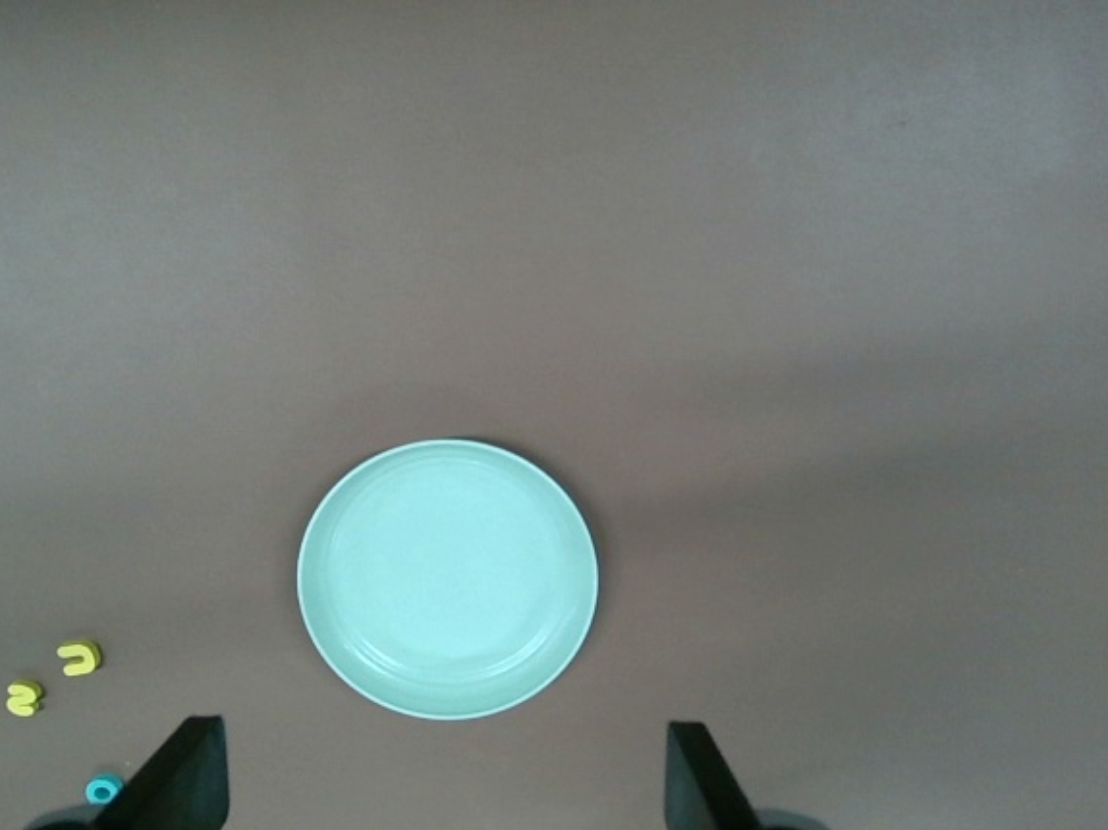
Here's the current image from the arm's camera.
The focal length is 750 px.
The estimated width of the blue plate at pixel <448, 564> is 8 inches.
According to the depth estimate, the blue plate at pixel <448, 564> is 20 inches from the camera.
